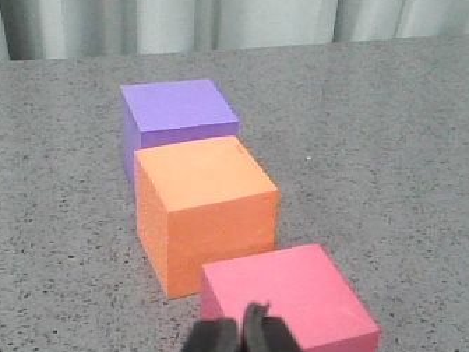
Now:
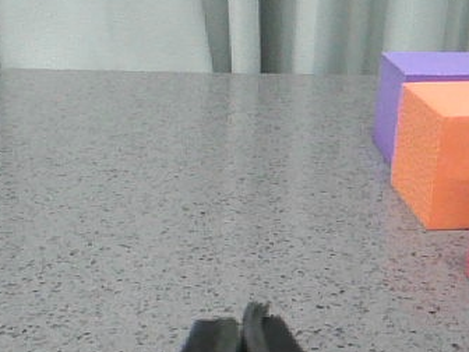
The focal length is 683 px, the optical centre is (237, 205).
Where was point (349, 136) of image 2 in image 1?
[101, 161]
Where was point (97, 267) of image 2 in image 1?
out of view
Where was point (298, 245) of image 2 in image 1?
[42, 346]
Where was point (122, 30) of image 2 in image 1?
out of view
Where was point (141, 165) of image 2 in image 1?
out of view
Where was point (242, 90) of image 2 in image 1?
out of view
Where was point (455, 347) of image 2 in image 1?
out of view
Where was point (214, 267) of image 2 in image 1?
out of view
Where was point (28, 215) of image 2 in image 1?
out of view
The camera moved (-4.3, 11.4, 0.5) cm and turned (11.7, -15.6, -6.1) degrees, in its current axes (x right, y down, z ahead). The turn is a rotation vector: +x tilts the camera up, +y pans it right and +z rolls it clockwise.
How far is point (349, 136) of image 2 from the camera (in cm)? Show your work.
In image 1: (101, 161)
Lens distortion: small
With the camera's turn undone = (101, 161) rotated by (-11.7, 15.6, 6.1) degrees = (287, 297)
Disparity in y = 297 − 136 = 161 px
Pixels from centre = 297 − 205 = 92 px
Depth = (focal length × move down − pixels from centre × move ahead) / disparity = (683 × 11.4 − 92 × 0.5) / 161 = (7786.2 − 46) / 161 = 7740.2 / 161 = 48.1 cm
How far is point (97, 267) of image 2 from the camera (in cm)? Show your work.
In image 1: out of view, so can't triangulate
Depth by eye ≈ 30.5 cm
